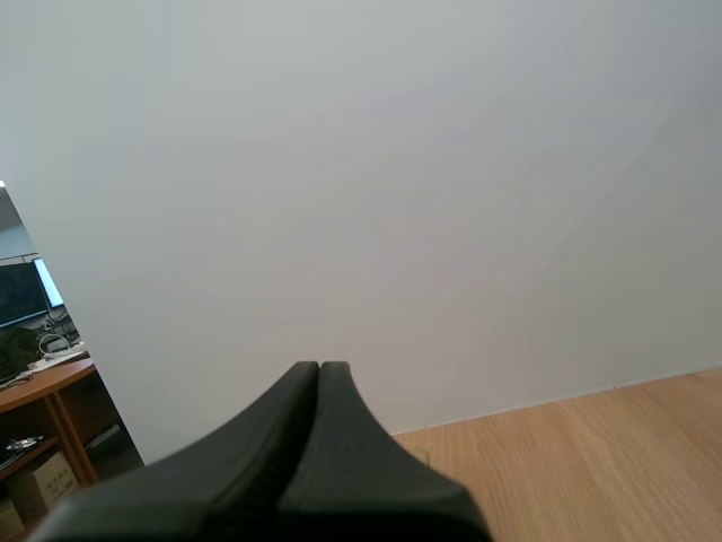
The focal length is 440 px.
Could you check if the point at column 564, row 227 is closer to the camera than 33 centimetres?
no
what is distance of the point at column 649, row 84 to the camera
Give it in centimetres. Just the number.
40.2
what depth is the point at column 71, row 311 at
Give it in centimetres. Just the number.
54.4
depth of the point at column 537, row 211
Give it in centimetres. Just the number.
43.9
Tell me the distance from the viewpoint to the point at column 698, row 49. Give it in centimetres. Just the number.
39.0
